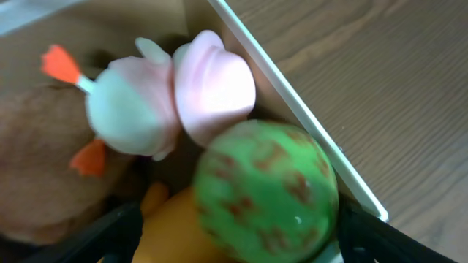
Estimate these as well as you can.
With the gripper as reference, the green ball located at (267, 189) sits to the right.
